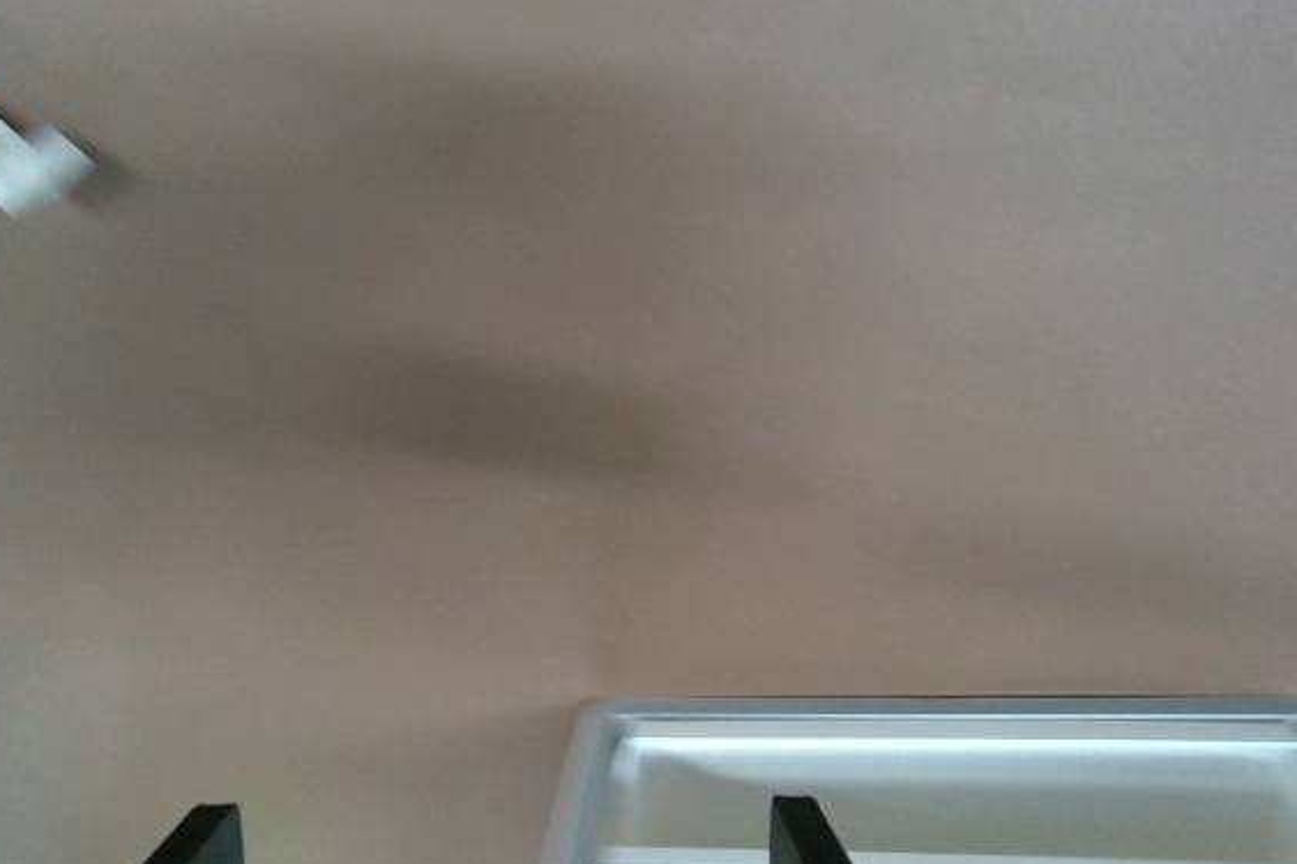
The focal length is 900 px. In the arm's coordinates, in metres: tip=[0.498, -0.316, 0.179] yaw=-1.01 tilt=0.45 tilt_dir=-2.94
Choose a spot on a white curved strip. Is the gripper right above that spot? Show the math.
White curved strip: pixel (31, 169)
Spot straight below the gripper: (622, 401)
Error right in the image: about -0.204 m
Error up in the image: about 0.082 m
Image right, in the arm's axes = (cos(yaw), sin(yaw)) = (cos(-1.01), sin(-1.01)) = (0.532, -0.847)
Image up, in the arm's axes = (-sin(yaw), cos(yaw)) = (0.847, 0.532)
Move = error right * image right + error up * image up = -0.204 * (0.532, -0.847) + 0.082 * (0.847, 0.532) = (-0.039, 0.216) m
Goal = tip + move = (0.498, -0.316) + (-0.039, 0.216) = (0.459, -0.100) m
Distance to move = sqrt((-0.039)^2 + 0.216^2) = 0.219 m
Lined up (within 0.02 m)? 0.219 >= 0.02, so no
